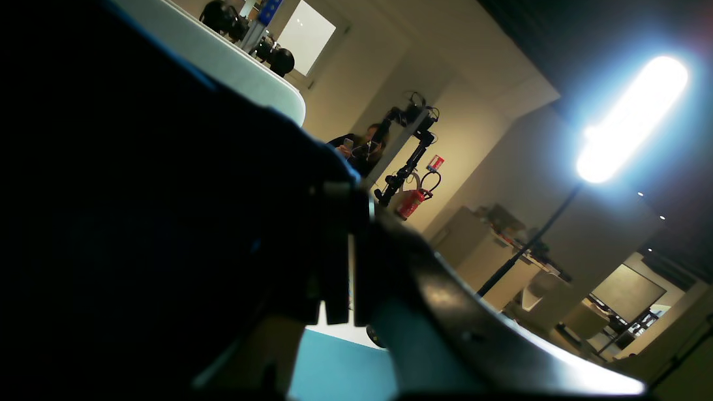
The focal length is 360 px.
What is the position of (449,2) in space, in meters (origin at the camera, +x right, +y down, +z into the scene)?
(0.744, -1.592, 2.905)

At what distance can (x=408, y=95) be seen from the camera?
3.108 metres

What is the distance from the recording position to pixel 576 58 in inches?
112.48

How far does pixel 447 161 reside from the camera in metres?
3.282

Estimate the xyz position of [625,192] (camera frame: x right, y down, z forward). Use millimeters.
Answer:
(2446, -76, 3311)

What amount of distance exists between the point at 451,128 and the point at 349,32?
3.920ft

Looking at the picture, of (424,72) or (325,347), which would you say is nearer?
(325,347)

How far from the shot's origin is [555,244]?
3.402m

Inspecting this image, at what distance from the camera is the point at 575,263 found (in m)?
3.452

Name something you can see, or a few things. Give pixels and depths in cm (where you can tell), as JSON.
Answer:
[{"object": "bright tube lamp", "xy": [631, 120], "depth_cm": 73.3}, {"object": "seated person", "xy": [363, 145]}]

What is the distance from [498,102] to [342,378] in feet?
9.794

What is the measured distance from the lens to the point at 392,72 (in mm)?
3042

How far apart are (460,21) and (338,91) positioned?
114.3 centimetres

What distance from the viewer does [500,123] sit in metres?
3.234

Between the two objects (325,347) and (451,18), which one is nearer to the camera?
(325,347)

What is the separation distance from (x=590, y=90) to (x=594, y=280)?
1791 millimetres

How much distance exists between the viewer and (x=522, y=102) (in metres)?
3.180
